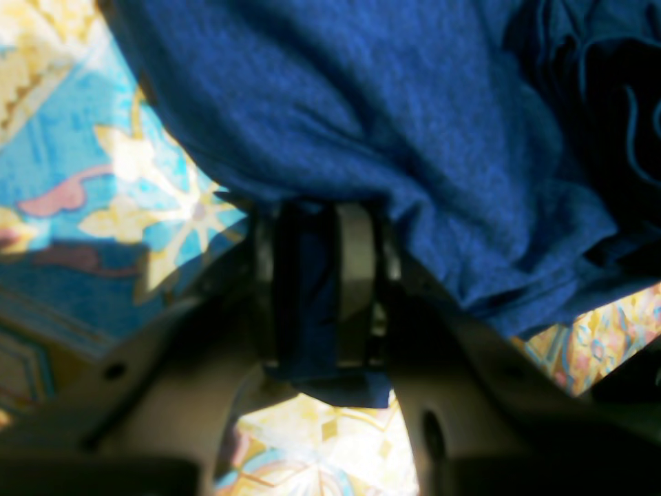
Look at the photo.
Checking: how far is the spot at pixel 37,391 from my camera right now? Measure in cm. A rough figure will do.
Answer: about 9 cm
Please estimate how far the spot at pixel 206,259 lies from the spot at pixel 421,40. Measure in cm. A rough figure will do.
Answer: about 10 cm
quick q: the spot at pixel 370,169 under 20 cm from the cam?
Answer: yes
